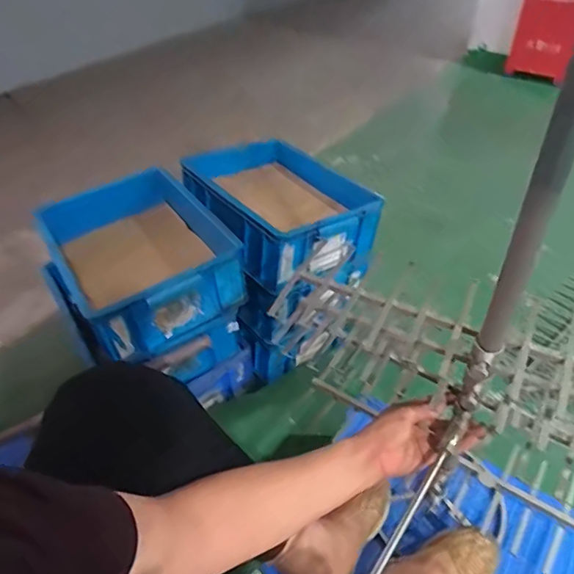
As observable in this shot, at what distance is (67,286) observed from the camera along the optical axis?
116.0 centimetres

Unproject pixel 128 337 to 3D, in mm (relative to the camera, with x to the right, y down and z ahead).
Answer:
(-296, 94, 864)

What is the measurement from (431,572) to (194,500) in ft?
1.25

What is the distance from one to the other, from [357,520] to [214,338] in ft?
1.55

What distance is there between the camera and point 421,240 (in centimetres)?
202.4

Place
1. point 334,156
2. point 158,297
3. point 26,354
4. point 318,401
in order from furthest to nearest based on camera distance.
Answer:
point 334,156 → point 26,354 → point 318,401 → point 158,297

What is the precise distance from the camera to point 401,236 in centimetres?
205.5

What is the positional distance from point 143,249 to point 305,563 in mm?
1123

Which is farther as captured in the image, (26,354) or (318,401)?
(26,354)

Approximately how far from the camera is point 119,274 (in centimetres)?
147.0

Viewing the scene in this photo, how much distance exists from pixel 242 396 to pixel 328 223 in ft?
1.73

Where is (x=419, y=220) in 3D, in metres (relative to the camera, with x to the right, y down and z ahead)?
(0.581, -0.291, 2.021)

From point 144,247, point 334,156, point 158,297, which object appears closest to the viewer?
point 158,297

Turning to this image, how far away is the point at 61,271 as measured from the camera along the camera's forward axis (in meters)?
1.14

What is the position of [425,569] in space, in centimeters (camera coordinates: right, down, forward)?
(18.8, 38.5, 62.8)

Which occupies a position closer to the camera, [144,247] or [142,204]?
[142,204]

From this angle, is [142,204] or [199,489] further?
[142,204]

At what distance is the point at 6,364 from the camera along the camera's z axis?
48.39 inches

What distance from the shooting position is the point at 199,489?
455mm

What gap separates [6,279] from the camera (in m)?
1.70

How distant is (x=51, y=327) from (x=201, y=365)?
0.50 meters

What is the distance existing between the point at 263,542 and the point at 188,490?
96 mm

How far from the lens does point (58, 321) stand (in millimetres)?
1237
